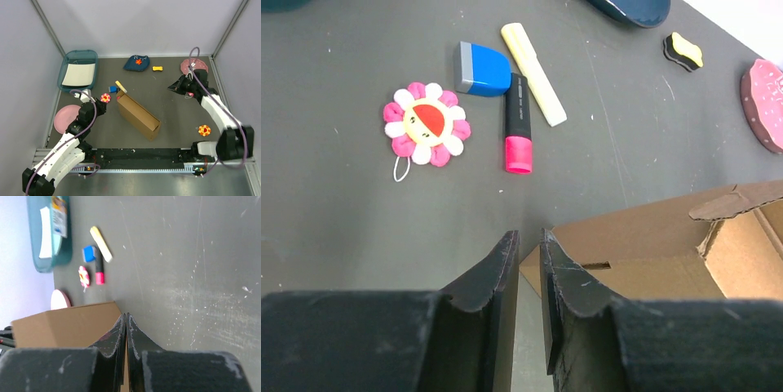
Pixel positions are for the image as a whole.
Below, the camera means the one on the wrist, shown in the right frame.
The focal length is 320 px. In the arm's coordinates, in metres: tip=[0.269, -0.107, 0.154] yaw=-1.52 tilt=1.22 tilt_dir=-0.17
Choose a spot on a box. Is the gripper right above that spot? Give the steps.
Box: at (652, 253)
Going straight down, the gripper lands at: (445, 260)
Error right in the picture ~ 0.070 m
Error up in the picture ~ -0.006 m (measured parallel to the ground, though from here the point appears above the landing spot)
Picture right, in the arm's axes = (cos(yaw), sin(yaw)) = (cos(-1.52), sin(-1.52)) = (0.051, -0.999)
Picture up, in the arm's axes = (-sin(yaw), cos(yaw)) = (0.999, 0.051)
Move = error right * picture right + error up * picture up = 0.070 * (0.051, -0.999) + (-0.006) * (0.999, 0.051) = (-0.002, -0.070) m
Target = tip + move = (0.269, -0.107) + (-0.002, -0.070) = (0.267, -0.177) m
Length of the move = sqrt((-0.002)**2 + (-0.070)**2) = 0.070 m
Lined up (within 0.02 m)? 0.070 >= 0.02, so no
